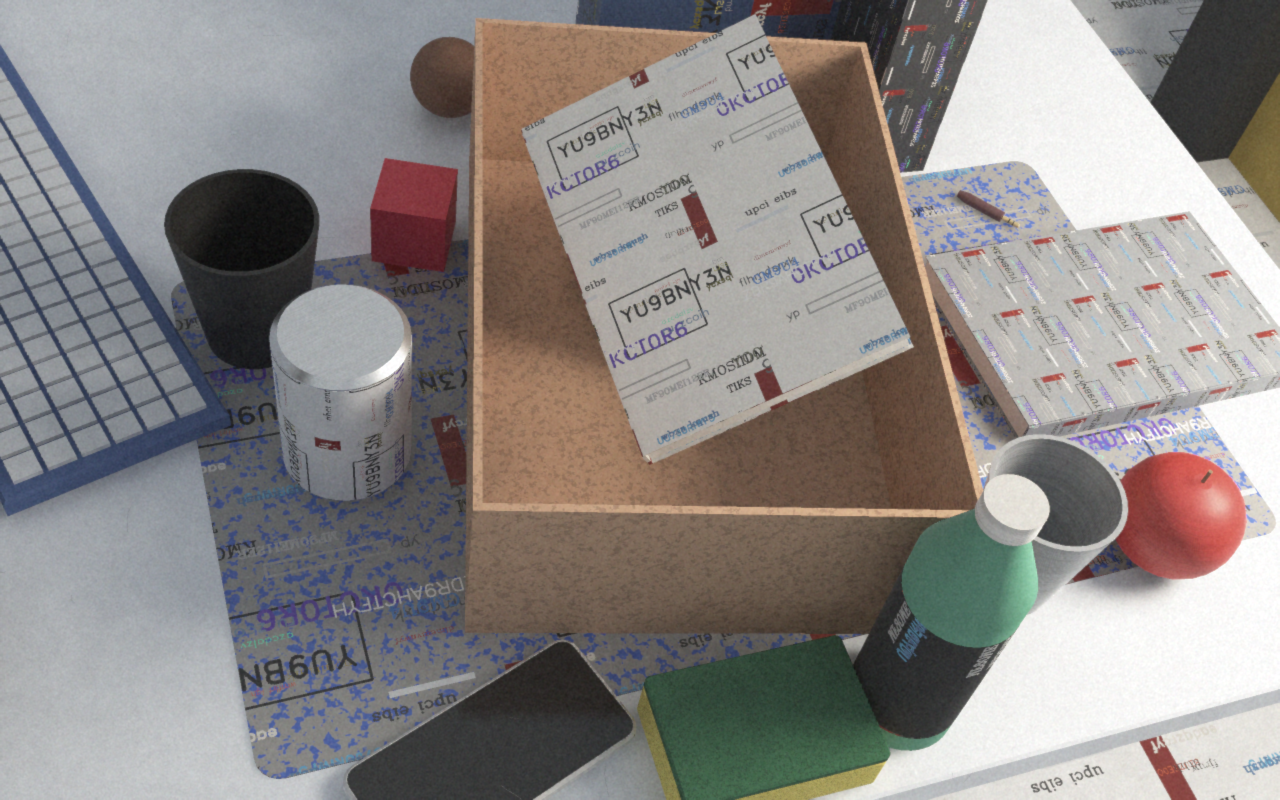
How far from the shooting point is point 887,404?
87.1cm

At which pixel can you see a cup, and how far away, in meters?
(243, 240), 0.865 meters

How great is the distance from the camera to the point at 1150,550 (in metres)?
0.820

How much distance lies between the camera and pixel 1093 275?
98.5cm

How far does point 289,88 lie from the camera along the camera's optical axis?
3.372 ft

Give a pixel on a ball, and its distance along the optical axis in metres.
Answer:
(444, 76), 0.987 metres

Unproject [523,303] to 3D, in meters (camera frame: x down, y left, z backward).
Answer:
(-0.063, 0.076, -0.923)

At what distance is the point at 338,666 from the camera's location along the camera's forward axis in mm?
751

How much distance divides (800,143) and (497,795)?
38.5 centimetres

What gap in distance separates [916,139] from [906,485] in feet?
1.034

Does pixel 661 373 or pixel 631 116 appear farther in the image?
pixel 631 116

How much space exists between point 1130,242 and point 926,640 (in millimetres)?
452

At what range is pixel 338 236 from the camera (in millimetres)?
944

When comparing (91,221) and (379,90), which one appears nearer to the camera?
(91,221)

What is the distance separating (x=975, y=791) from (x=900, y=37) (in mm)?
867

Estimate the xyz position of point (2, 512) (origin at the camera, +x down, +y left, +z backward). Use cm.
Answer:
(6.2, 35.2, -78.3)

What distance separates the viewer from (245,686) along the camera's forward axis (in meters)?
0.737

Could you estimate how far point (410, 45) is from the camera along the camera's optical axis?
1.075m

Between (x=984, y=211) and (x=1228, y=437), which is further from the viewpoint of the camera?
(x=984, y=211)
